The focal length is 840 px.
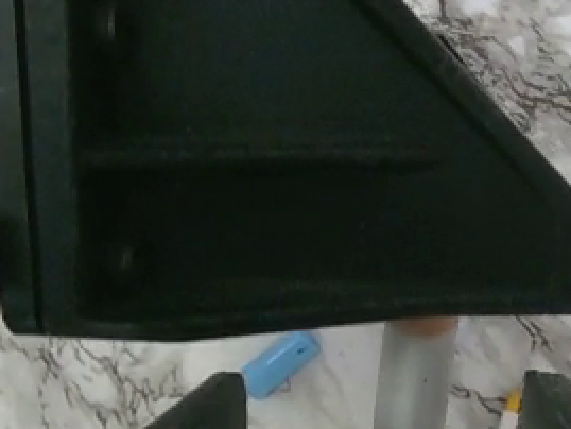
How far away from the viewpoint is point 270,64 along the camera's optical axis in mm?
115

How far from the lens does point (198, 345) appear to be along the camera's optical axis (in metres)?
0.323

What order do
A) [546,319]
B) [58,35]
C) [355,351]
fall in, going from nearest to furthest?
[58,35]
[546,319]
[355,351]

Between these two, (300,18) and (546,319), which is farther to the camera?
(546,319)

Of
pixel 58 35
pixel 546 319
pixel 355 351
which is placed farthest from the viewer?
pixel 355 351

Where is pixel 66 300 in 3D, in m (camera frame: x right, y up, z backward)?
(-0.027, -0.011, -0.110)

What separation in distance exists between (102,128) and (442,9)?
228 millimetres

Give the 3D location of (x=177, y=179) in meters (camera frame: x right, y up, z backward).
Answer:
(-0.014, 0.004, -0.116)

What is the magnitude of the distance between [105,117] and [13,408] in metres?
0.267

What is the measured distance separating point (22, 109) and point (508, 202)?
6.5 cm

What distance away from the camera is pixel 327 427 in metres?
0.295

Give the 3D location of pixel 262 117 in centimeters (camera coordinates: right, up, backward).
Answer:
(-0.3, 1.3, -11.7)

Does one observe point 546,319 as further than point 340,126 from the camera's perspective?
Yes

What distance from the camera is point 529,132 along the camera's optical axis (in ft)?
0.953

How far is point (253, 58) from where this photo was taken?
0.115 m

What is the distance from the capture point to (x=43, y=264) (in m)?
0.109

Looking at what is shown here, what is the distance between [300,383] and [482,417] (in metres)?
0.068

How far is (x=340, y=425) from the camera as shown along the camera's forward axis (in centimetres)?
29.3

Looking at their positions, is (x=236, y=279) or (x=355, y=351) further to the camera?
(x=355, y=351)

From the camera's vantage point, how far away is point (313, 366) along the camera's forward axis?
0.992 ft

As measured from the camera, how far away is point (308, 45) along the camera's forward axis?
11.5cm

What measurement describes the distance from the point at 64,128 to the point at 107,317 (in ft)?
0.082

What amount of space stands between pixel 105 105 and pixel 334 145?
0.098 ft
